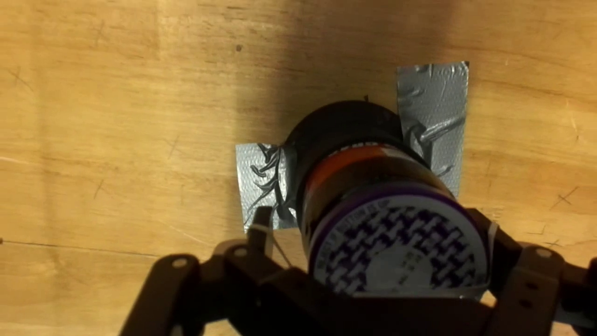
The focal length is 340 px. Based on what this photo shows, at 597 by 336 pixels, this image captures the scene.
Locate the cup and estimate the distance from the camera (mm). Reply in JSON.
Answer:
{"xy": [379, 174], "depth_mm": 139}

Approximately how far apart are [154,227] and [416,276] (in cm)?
21.0

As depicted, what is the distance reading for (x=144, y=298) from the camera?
92 millimetres

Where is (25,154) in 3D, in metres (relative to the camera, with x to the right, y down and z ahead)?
(-0.199, -0.011, 0.248)

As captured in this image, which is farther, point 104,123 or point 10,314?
point 10,314

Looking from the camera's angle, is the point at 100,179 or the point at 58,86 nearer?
the point at 58,86

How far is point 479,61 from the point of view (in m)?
0.231

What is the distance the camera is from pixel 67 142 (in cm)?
24.6

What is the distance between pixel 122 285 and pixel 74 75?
0.167 meters

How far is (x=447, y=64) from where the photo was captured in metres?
0.232

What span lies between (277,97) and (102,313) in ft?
0.770

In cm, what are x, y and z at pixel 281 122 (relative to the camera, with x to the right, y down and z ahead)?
(-1.3, -3.3, 24.3)

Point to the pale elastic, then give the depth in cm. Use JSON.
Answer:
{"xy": [259, 228], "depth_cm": 13.4}

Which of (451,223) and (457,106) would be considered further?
(457,106)

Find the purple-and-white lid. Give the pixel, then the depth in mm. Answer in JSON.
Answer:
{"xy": [401, 247], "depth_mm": 125}

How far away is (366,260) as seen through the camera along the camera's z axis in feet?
0.414

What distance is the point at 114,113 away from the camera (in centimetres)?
24.0

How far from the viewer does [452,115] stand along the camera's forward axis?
0.242 meters

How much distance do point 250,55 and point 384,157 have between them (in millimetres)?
125

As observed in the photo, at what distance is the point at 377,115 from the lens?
23.3 centimetres
